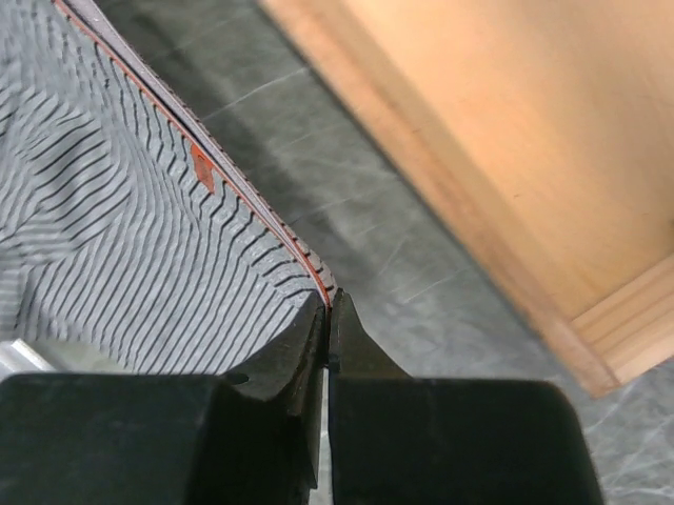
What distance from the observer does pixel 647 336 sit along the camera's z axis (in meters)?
0.196

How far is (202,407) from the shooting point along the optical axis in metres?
0.033

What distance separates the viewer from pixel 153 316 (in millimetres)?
258

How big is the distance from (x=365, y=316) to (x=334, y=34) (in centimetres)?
15.8

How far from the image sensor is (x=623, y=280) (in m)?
0.235

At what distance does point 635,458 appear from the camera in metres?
0.269

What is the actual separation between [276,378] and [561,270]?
0.212m

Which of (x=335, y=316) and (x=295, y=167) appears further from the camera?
(x=295, y=167)

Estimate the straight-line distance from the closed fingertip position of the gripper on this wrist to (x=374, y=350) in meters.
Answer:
0.059

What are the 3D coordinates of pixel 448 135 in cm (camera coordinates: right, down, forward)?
(5.6, -6.2, 22.3)

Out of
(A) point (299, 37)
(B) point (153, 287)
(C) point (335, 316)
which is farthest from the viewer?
(B) point (153, 287)

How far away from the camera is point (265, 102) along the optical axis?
9.16 inches

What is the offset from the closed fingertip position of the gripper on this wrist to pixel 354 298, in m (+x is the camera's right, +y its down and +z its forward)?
(0.011, 0.011, 0.108)

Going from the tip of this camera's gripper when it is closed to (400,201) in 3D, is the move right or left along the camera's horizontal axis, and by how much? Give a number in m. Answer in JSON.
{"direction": "right", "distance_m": 0.038}

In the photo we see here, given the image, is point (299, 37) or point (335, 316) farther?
point (299, 37)

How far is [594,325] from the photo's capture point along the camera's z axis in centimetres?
22.4

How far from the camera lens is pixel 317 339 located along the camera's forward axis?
0.102 metres

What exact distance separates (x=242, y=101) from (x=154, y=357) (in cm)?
17.0

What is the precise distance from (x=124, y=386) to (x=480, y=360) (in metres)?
0.256

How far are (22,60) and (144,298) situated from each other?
150 mm

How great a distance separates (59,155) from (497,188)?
0.826 feet

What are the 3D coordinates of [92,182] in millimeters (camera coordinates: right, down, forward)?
(-148, -40, 241)

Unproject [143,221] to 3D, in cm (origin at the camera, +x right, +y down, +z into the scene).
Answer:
(-12.0, -1.7, 24.5)

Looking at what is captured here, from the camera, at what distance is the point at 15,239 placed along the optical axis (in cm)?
25.3

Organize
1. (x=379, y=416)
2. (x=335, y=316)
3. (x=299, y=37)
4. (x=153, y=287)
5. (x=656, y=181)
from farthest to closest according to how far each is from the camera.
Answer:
1. (x=153, y=287)
2. (x=656, y=181)
3. (x=299, y=37)
4. (x=335, y=316)
5. (x=379, y=416)

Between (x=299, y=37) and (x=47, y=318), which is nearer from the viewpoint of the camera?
(x=299, y=37)

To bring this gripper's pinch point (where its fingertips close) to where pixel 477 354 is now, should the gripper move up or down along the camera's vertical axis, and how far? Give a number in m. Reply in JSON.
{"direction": "down", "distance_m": 0.047}
